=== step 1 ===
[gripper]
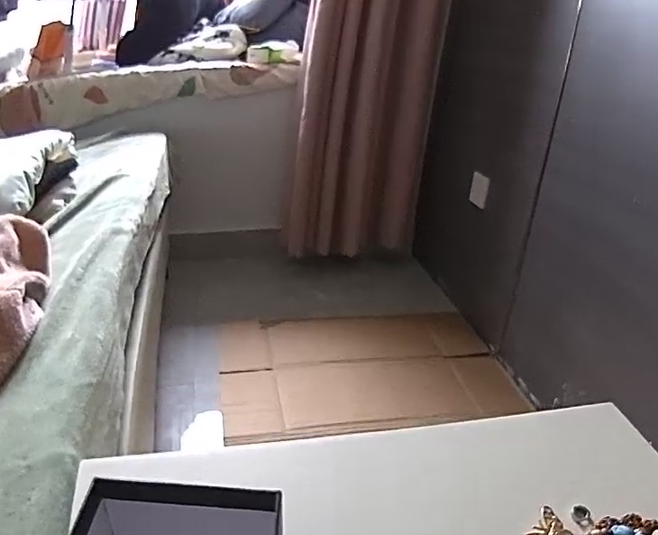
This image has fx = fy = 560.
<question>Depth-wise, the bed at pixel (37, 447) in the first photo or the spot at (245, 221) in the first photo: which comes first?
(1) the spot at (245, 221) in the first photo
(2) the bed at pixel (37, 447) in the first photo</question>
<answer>(2)</answer>
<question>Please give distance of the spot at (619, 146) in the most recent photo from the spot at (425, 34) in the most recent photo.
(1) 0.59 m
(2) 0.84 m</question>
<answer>(2)</answer>
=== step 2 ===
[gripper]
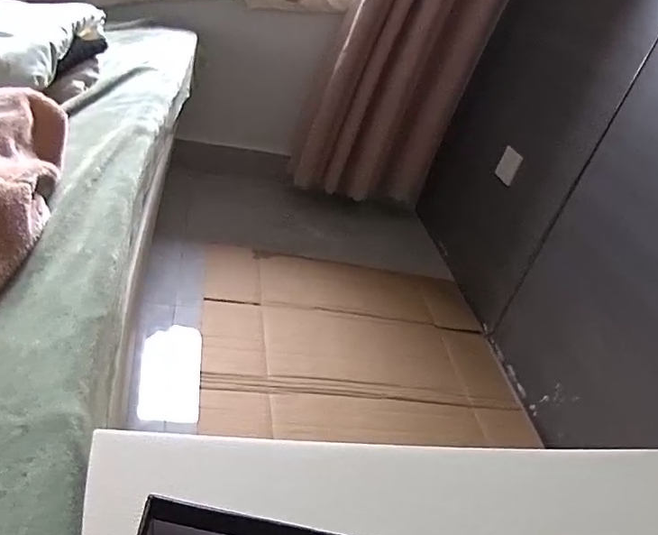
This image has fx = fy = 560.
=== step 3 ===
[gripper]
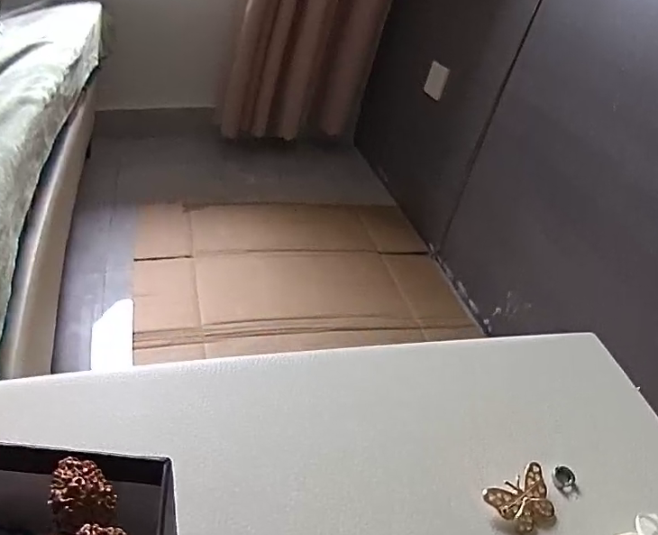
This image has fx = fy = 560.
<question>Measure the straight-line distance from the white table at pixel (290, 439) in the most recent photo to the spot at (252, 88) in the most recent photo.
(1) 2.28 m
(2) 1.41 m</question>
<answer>(2)</answer>
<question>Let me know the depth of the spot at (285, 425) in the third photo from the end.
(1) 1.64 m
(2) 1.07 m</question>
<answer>(2)</answer>
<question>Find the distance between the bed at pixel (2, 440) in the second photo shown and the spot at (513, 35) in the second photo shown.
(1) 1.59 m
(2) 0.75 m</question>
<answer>(1)</answer>
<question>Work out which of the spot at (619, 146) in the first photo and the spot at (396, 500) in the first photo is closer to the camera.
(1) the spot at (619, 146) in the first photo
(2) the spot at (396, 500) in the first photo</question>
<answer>(2)</answer>
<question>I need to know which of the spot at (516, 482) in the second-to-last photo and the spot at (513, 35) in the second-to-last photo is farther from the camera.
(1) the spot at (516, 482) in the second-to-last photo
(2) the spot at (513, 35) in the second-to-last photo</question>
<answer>(2)</answer>
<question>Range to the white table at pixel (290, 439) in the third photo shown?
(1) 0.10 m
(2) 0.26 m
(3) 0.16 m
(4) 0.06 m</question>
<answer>(2)</answer>
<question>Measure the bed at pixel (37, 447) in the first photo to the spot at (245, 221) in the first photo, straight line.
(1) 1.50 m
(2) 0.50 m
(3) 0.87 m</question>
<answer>(1)</answer>
